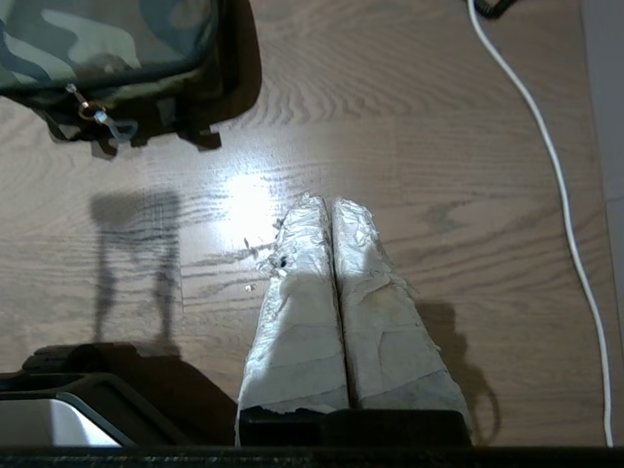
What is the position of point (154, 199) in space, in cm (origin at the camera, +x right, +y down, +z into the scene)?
(-22.9, -5.0, 59.9)

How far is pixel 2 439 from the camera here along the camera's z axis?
33.4cm

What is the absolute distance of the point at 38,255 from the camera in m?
0.598

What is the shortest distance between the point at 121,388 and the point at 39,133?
42.9cm

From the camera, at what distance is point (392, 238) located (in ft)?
1.934

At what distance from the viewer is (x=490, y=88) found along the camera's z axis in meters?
0.597

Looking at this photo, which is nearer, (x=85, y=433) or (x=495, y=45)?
(x=85, y=433)

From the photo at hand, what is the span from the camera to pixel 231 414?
0.584 m

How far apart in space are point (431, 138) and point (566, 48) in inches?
8.82

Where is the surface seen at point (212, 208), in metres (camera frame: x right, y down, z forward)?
(-0.143, -0.036, 0.596)

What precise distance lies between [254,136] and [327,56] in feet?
0.511

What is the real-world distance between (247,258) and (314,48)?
12.43 inches

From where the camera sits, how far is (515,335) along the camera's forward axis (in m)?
0.582

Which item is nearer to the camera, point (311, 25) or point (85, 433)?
point (85, 433)

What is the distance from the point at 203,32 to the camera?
0.451 metres

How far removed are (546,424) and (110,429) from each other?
0.550 metres

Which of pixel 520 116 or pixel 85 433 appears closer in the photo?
pixel 85 433

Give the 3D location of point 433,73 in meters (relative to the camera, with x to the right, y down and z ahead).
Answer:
(0.170, -0.225, 0.599)

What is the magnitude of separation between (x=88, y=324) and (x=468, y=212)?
1.842 feet

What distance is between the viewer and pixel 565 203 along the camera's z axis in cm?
58.6

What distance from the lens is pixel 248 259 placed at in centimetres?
59.2
